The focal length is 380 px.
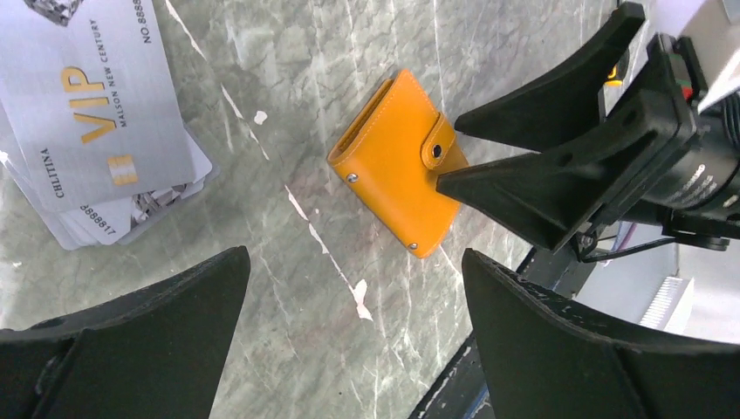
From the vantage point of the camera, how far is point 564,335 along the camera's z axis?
0.236 feet

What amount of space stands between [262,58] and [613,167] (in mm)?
177

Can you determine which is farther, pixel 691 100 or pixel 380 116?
pixel 380 116

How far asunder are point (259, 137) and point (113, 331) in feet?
0.44

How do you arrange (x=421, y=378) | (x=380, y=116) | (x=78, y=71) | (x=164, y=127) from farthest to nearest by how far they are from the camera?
(x=421, y=378) → (x=380, y=116) → (x=164, y=127) → (x=78, y=71)

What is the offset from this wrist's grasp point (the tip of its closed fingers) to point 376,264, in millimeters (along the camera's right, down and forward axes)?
(11, 18, 107)

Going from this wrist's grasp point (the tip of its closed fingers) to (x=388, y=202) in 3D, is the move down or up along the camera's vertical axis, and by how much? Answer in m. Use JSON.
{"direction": "up", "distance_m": 0.023}

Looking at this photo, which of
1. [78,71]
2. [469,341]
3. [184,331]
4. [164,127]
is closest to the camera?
[184,331]

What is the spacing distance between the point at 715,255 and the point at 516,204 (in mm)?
1016

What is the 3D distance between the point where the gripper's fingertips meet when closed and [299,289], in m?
0.08

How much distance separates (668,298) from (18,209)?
0.95 meters

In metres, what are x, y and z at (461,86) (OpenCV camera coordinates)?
(0.070, -0.095, 0.284)

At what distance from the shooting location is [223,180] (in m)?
0.18

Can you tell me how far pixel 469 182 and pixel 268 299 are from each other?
0.440 ft

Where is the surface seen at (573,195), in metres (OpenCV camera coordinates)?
(0.110, -0.009, 0.201)

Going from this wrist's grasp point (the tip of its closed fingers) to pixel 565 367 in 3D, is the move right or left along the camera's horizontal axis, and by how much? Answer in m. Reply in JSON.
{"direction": "right", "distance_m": 0.043}

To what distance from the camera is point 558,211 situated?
209 mm

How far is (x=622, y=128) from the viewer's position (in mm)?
160

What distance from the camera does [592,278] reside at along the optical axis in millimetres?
508

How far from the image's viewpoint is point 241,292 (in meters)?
0.14

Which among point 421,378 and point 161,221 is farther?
point 421,378

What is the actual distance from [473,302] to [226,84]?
0.15 meters

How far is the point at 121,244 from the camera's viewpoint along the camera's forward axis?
16.0 centimetres

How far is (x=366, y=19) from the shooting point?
222 millimetres

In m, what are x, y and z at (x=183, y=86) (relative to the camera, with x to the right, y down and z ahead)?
(-0.083, -0.056, 0.167)

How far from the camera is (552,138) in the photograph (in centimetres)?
25.8

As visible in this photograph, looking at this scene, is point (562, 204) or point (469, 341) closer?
point (562, 204)
